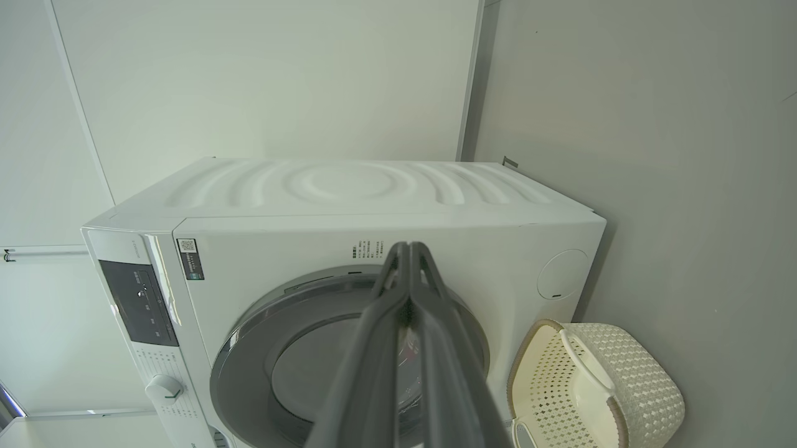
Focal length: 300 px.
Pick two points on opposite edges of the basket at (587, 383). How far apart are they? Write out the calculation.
True span ≈ 28.4 cm
Edges: (508, 383), (674, 383)
Span in pixels = 674 - 508 = 166 px
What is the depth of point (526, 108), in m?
0.819
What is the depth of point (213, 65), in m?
0.844
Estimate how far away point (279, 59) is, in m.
0.864
